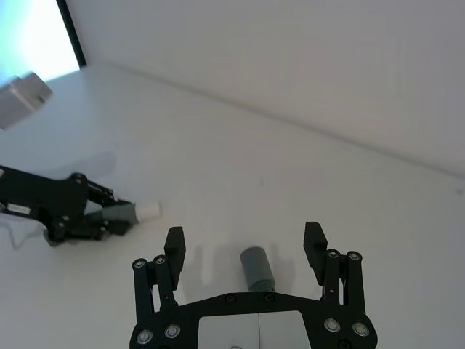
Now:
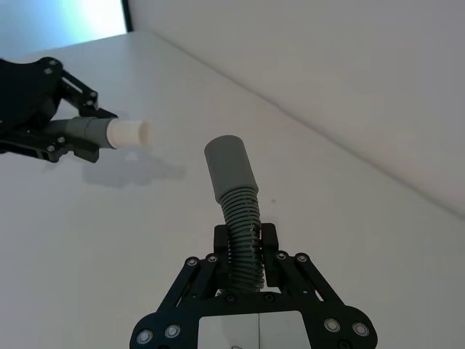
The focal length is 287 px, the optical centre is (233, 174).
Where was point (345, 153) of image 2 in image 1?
[311, 165]
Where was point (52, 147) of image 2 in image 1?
moved
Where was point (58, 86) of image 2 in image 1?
moved
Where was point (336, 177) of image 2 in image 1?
[308, 183]
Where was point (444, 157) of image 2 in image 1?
[384, 156]
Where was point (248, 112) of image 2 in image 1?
[225, 144]
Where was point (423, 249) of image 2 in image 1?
[385, 224]
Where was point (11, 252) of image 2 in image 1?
[36, 287]
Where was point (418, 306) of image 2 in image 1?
[391, 266]
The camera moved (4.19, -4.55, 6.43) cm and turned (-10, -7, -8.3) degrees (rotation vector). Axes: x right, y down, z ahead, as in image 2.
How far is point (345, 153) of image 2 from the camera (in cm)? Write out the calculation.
Same point in image 1: (311, 165)
Lens distortion: small
Without the rotation = (311, 165) rotated by (10, 7, 8.3) degrees = (356, 128)
Shift in y = 128 − 153 = -25 px
Pixels from centre = 128 − 174 = -46 px
Depth = (focal length × move down − pixels from centre × move ahead) / shift = (287 × (-4.55) − (-46) × 6.43) / (-25) = (-1305.85 − (-295.78)) / (-25) = -1010.07 / (-25) = 40.4 cm
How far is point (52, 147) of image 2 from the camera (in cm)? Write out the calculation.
Same point in image 1: it moved, so can't triangulate
Estimated depth ≈ 21.0 cm
